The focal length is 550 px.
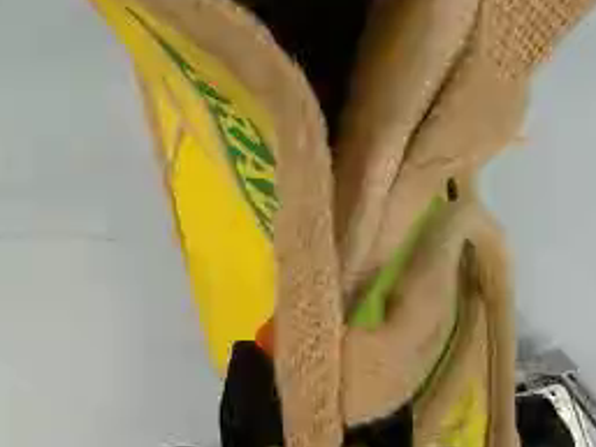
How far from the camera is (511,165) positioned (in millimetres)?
718

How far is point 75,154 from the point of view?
0.74 m

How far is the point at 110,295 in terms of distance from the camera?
2.589 feet

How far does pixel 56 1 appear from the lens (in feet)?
2.27

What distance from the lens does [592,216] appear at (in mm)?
723

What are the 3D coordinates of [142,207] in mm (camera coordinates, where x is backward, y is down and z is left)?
(-753, -22, 210)

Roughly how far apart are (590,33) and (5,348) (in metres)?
0.90

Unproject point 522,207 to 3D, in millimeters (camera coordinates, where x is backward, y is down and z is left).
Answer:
(-726, -22, -296)

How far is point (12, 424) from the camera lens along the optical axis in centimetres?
84.9

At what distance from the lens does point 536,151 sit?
70.9 cm

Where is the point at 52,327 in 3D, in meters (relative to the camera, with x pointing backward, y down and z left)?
(-0.806, 0.151, 0.356)

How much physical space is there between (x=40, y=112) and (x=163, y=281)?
0.895ft

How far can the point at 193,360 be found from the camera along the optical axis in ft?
2.66

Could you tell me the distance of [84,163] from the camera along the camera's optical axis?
742 millimetres
